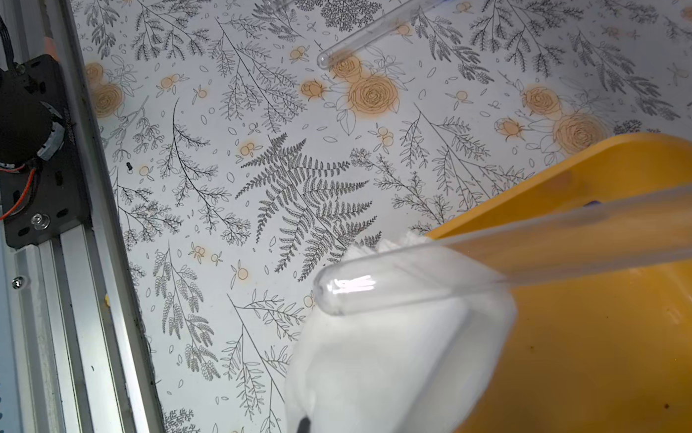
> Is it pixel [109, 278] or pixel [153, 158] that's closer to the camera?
Pixel [109, 278].
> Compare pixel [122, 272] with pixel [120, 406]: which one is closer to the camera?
Pixel [120, 406].
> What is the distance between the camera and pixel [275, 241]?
Approx. 263mm.
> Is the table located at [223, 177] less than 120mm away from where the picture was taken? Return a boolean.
False
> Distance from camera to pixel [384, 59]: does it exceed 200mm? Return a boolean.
True
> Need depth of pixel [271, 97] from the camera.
Approx. 317mm.
